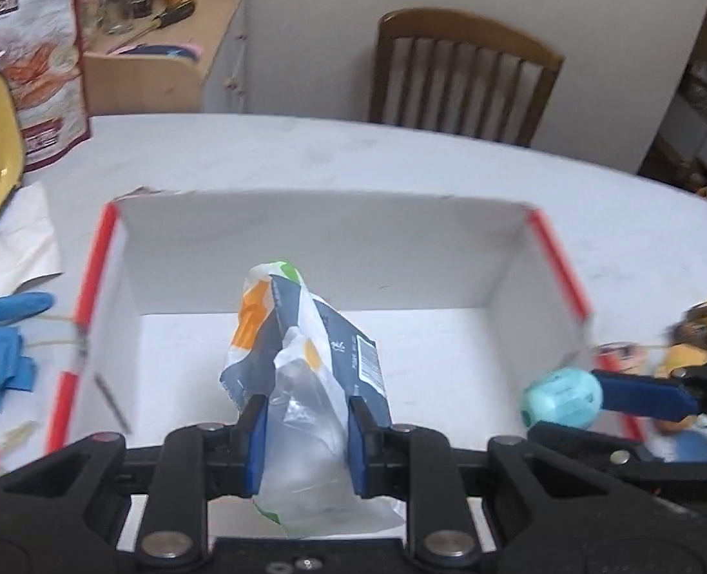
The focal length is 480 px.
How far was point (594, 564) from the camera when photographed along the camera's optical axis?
5.2 centimetres

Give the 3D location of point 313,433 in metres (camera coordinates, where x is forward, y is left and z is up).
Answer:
(0.128, 0.011, -0.040)

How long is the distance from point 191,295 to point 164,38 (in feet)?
1.72

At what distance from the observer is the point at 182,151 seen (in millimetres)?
474

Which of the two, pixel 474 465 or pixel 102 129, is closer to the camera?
pixel 474 465

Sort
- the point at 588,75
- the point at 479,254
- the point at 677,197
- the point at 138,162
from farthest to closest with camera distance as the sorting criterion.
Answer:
the point at 588,75
the point at 677,197
the point at 138,162
the point at 479,254

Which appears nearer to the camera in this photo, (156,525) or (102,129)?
(156,525)

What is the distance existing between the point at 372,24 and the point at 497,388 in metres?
0.99

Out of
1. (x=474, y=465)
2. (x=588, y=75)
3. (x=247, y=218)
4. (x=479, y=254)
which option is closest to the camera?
(x=474, y=465)

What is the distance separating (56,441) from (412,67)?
106.4 centimetres

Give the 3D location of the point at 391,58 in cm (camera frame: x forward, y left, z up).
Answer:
(97.4, -9.1, 50.2)

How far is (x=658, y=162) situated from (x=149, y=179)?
9.578ft

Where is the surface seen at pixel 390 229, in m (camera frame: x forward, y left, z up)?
(0.311, -0.024, 0.038)

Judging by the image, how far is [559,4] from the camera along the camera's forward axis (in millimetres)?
984

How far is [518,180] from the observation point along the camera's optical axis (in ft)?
1.74

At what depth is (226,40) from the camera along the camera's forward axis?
2.316 ft

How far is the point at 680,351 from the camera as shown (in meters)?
0.34

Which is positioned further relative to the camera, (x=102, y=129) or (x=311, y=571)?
(x=102, y=129)

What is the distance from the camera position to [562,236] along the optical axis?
476mm

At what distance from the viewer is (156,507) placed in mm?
65

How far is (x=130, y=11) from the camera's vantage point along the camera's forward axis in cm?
68.6

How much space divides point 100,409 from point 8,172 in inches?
12.20

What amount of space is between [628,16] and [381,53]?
726mm
